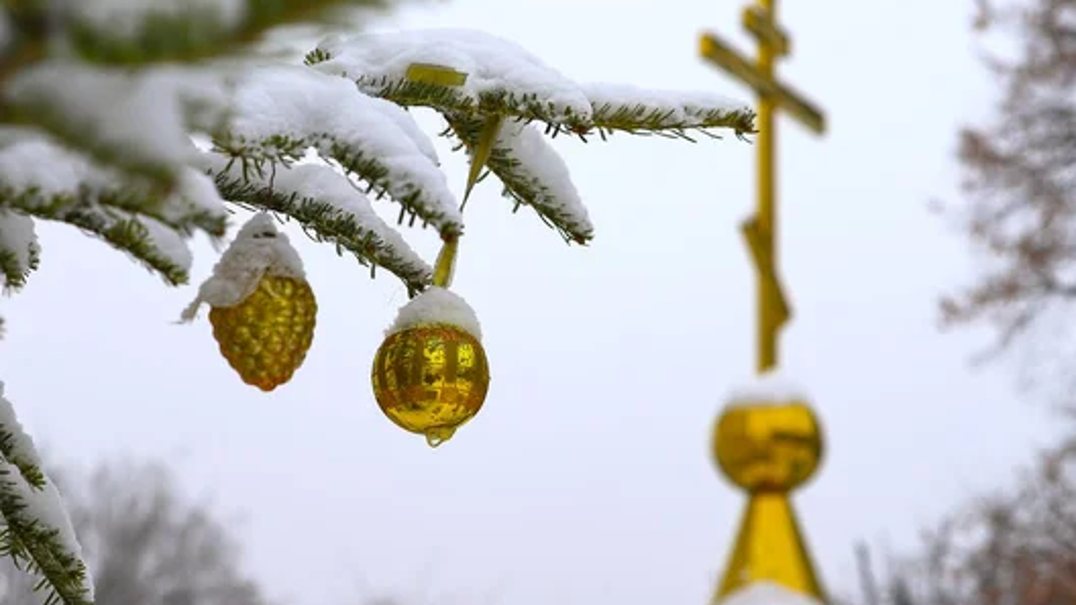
The width across the gold ball ornament at (433, 367) works out to 0.06 metres.
The estimated depth of the christmas ornament at (259, 306) from the camera is 1.24 metres.
